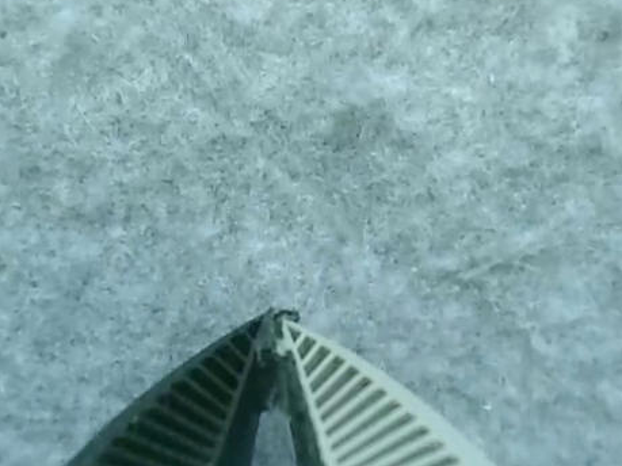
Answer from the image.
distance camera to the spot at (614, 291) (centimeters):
14.0
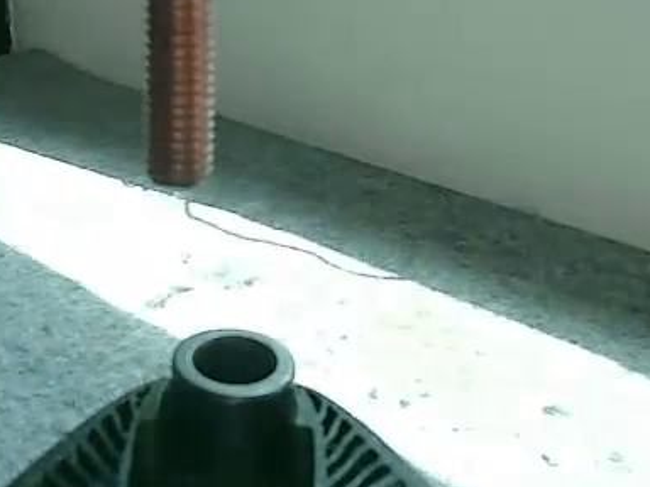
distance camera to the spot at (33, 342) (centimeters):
34.3
